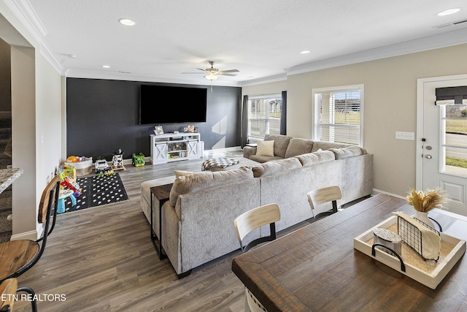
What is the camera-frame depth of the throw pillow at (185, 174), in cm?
282.8
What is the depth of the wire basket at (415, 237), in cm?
121.5
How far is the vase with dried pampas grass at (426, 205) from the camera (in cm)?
135.0
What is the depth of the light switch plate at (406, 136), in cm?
395.7
